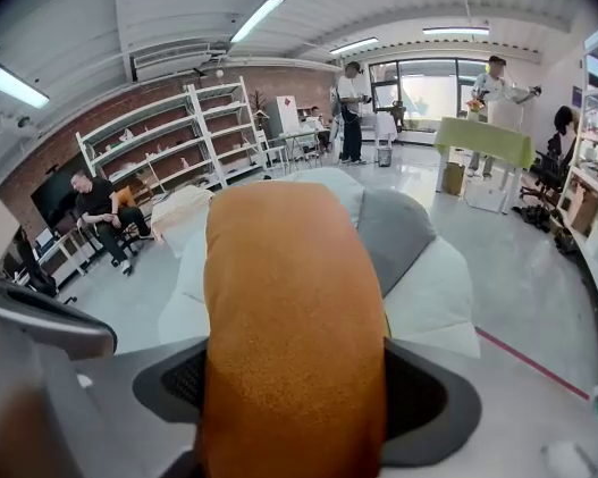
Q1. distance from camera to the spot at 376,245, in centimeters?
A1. 48.1 centimeters

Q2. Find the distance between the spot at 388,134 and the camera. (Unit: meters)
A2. 2.718 meters

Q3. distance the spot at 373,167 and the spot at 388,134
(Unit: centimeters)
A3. 88.0 centimeters

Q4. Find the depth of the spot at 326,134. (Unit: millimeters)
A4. 4025 millimeters

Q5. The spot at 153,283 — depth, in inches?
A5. 46.3 inches

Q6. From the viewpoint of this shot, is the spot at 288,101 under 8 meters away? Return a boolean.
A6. True

